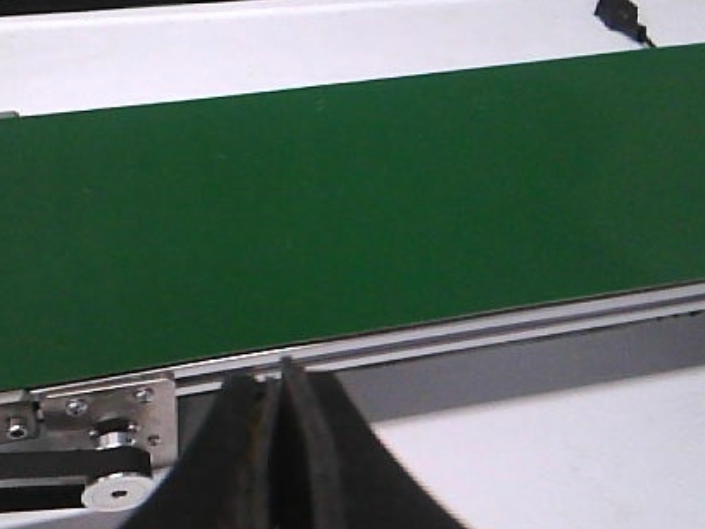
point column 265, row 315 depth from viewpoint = 33.1cm
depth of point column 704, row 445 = 39.8cm
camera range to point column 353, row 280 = 34.6cm
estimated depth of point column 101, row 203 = 35.9cm
